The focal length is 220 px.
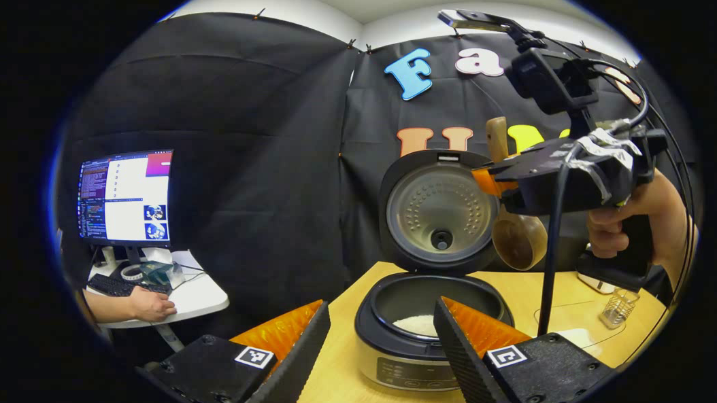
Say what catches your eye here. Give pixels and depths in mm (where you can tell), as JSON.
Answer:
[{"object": "rice cooker", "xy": [422, 359], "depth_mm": 149}, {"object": "monitor", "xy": [126, 197]}, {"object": "table", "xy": [346, 380]}, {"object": "side desk", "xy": [184, 295]}, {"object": "wooden spoon", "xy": [521, 241]}, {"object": "small clear glass", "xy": [619, 306]}]

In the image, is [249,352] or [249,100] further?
[249,100]

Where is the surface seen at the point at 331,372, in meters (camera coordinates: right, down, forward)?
(-0.058, 0.313, 0.244)

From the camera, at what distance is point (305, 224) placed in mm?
894

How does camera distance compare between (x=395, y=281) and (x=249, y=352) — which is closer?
(x=249, y=352)

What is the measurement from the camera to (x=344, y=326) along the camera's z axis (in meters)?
0.396

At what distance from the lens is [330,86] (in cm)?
93.4

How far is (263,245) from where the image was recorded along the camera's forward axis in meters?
0.784

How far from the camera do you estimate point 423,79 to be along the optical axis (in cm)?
82.7

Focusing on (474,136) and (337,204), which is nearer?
(474,136)

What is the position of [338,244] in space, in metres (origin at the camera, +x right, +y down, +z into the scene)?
(-0.096, 0.229, 0.987)

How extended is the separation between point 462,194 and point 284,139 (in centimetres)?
75.3

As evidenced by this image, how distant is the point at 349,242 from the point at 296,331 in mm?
897

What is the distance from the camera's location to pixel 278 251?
819mm

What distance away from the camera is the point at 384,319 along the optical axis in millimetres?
217

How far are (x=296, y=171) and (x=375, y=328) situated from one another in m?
0.778

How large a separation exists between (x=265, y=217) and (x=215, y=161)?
322mm

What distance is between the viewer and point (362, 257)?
3.155ft
